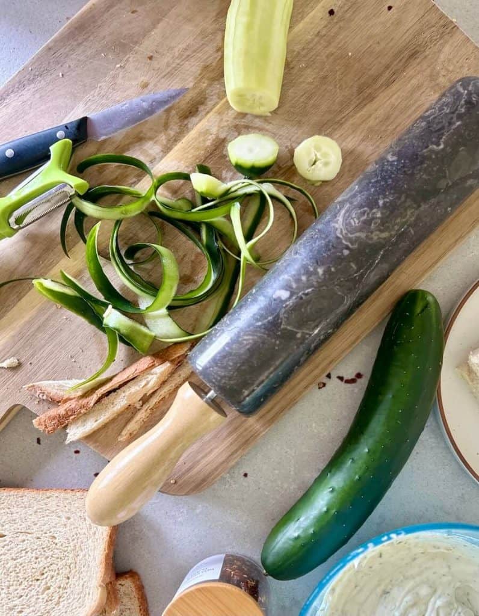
<question>I'm curious how wide the whole green cucumber at column 367, row 443 is.</question>
<answer>I'd put it at 4.4 centimeters.</answer>
<question>Could you tell me how long the whole green cucumber at column 367, row 443 is in the real world?</question>
<answer>around 21.3 centimeters</answer>
<question>The rolling pin wooden handle at column 151, row 458 — how wide is it in reality?</question>
<answer>It measures about 3.0 centimeters.</answer>
<question>depth of the whole green cucumber at column 367, row 443</question>
<answer>It's about 61.8 centimeters away.</answer>
<question>What's the distance from my viewpoint to the round cucumber slice at column 253, row 154?</question>
<answer>About 62.0 centimeters.</answer>
<question>How much length does the rolling pin wooden handle at column 151, row 458 have?</question>
<answer>It measures roughly 10.7 centimeters.</answer>
<question>How long is it, the bread crust at column 114, row 384?</question>
<answer>Looks like 12.1 centimeters.</answer>
